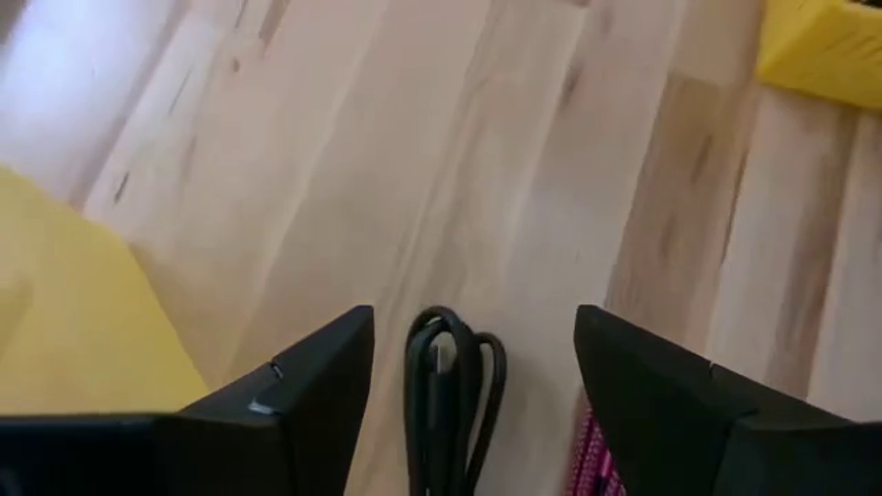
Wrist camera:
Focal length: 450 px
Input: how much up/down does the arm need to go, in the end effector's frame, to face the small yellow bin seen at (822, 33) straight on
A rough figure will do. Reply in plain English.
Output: 0.08 meters up.
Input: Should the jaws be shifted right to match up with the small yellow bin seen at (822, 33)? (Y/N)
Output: Y
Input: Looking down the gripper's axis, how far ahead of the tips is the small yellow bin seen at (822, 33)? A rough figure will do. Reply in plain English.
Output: 0.09 meters forward.
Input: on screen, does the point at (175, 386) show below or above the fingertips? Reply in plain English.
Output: The point at (175, 386) appears below the fingertips in the photo.
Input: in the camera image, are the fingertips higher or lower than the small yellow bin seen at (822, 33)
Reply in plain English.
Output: In the camera image, the fingertips appear lower than the small yellow bin seen at (822, 33).
